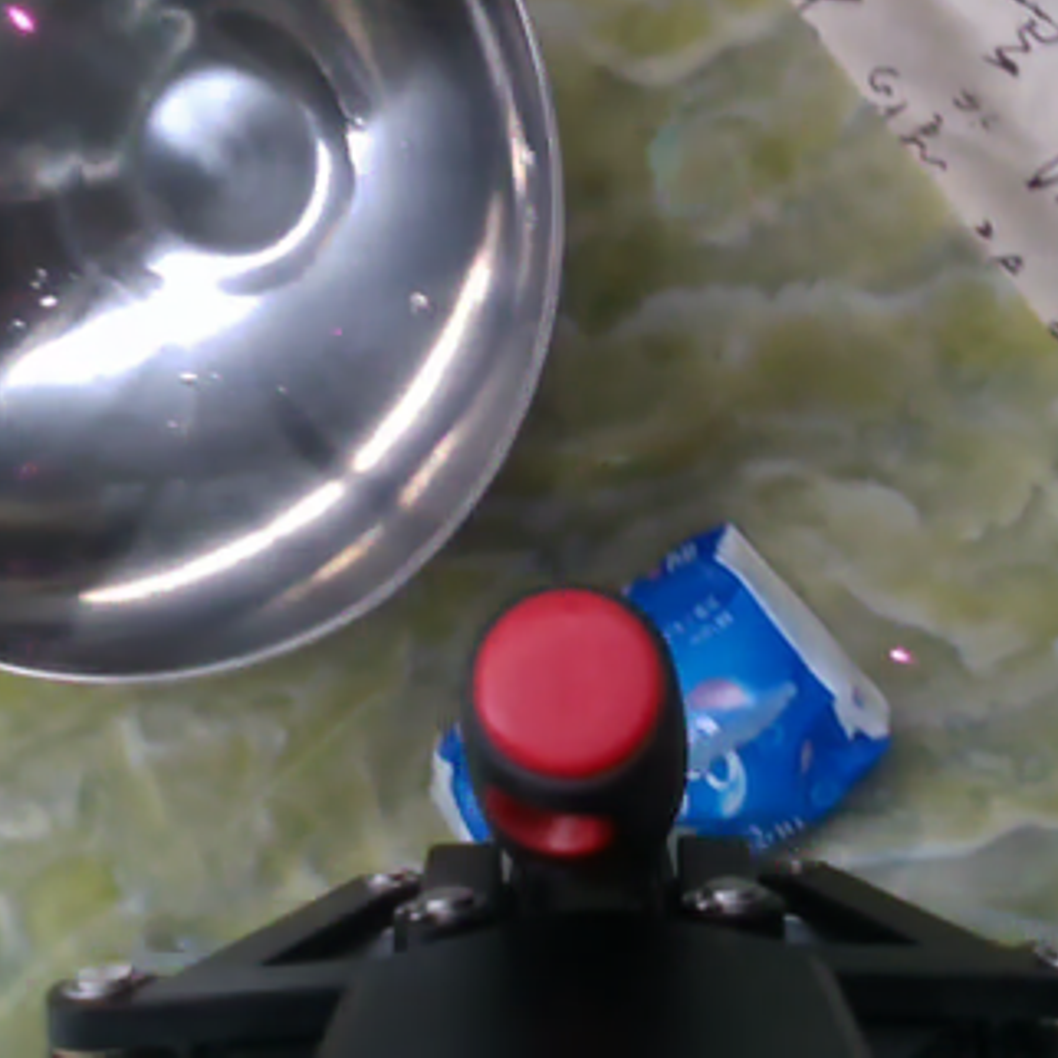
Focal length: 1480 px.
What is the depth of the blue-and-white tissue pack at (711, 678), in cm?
52.5
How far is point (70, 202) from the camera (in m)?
0.490
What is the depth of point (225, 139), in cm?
51.4
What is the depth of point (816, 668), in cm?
50.4
